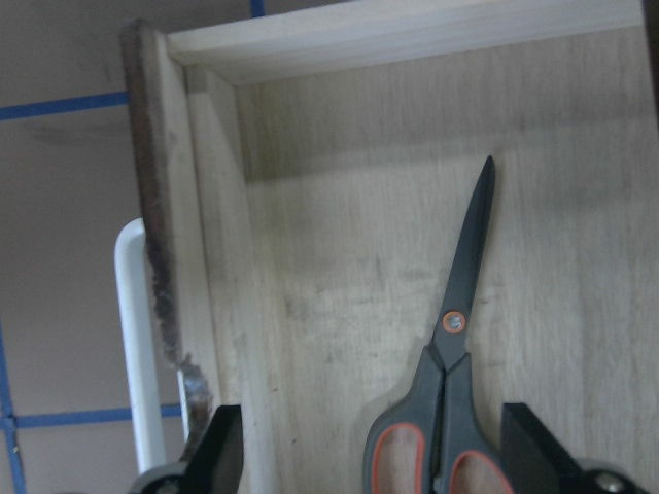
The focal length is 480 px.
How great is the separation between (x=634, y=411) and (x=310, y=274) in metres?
0.17

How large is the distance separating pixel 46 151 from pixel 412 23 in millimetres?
307

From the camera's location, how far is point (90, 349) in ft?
1.22

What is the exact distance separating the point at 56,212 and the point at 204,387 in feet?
0.80

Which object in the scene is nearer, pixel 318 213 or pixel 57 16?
pixel 318 213

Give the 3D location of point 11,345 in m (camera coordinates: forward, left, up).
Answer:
(0.375, 0.255, -0.078)

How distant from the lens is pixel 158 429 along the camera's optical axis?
0.772ft

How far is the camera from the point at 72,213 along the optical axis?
36.9cm

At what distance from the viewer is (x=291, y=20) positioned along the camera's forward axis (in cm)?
19.6

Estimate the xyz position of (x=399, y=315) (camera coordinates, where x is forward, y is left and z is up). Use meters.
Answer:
(0.242, -0.033, -0.035)

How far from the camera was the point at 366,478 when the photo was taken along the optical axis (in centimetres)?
24.6

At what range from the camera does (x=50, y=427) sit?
377 mm

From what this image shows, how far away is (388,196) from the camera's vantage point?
240 millimetres

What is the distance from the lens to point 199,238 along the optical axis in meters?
0.21

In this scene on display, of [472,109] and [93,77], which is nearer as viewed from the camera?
[472,109]

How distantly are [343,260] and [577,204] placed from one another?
0.12m

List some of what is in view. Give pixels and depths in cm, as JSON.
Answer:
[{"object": "scissors", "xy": [454, 339], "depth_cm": 23.1}]

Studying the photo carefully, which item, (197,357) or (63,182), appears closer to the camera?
(197,357)
